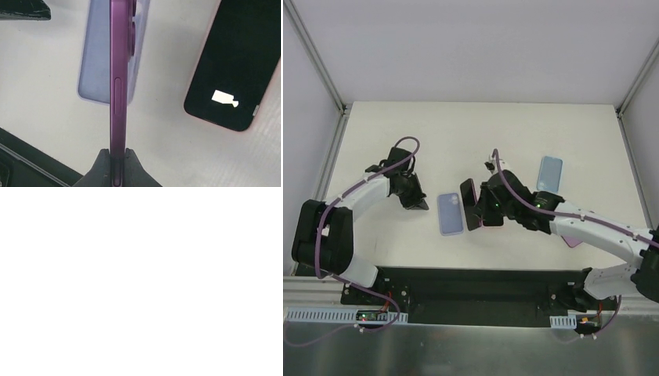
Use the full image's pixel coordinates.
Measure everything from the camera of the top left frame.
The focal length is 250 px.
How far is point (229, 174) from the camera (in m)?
0.263
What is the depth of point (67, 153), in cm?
35.2
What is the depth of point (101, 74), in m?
0.317
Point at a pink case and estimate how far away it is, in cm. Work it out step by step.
Location: (248, 48)
Endpoints: (209, 31), (279, 58)
Size in the image = √((279 - 209)² + (58 - 31)²) = 75 px
True size ≈ 6.9 cm
Distance = focal length × true size / size in the image = 250 × 6.9 / 75 = 23.0 cm
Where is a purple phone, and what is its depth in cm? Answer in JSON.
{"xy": [120, 83], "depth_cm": 10.7}
